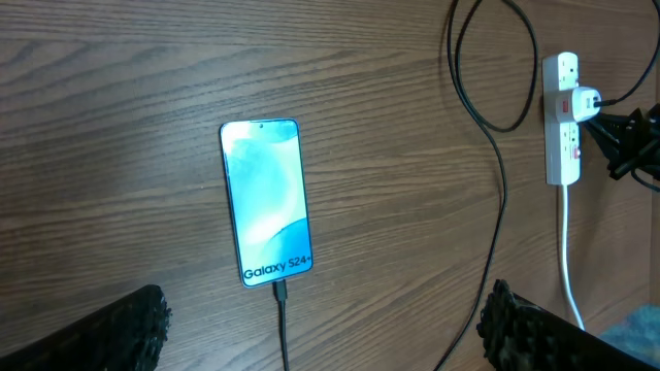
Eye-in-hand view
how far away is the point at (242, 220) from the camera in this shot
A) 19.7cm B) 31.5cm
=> B)
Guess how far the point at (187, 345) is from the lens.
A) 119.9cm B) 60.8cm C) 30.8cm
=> C)
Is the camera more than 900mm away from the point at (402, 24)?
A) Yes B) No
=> B)
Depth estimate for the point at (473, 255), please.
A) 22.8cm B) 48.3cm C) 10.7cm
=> B)
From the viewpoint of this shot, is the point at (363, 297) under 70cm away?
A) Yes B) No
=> A)
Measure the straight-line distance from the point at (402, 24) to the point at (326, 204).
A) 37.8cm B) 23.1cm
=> B)
